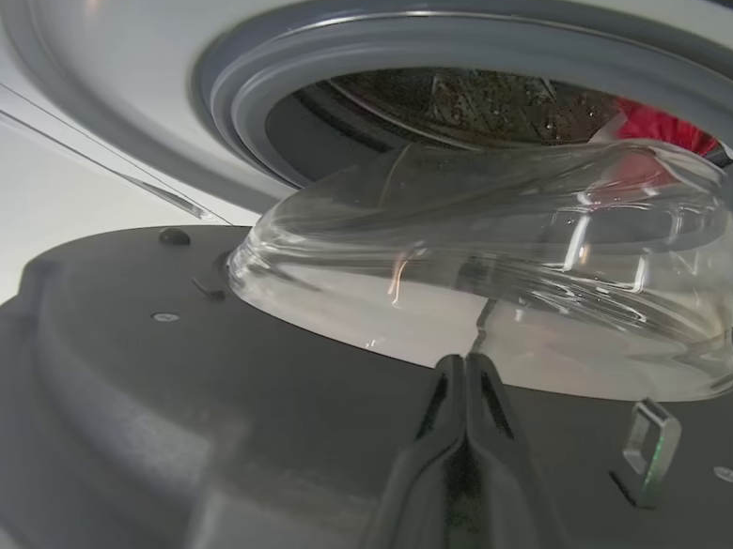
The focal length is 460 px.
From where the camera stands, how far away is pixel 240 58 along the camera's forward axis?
17.9cm

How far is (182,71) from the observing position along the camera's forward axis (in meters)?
0.201

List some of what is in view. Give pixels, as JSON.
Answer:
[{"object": "glass bowl", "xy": [489, 284]}, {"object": "red clothes", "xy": [659, 129]}]

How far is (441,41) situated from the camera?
0.434ft

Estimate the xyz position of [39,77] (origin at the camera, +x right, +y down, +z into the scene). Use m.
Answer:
(-0.128, -0.078, 0.203)

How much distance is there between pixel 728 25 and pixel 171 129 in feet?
0.848

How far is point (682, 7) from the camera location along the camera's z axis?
0.094 metres

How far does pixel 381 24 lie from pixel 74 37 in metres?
0.118

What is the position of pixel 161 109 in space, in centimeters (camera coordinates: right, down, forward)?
(-10.0, -8.1, 24.7)

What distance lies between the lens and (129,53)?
0.194 meters

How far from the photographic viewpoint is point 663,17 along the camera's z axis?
99mm

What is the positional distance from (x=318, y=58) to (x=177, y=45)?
0.186ft

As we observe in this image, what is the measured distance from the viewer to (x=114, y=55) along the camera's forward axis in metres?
0.198

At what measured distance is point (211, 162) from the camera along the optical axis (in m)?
0.313
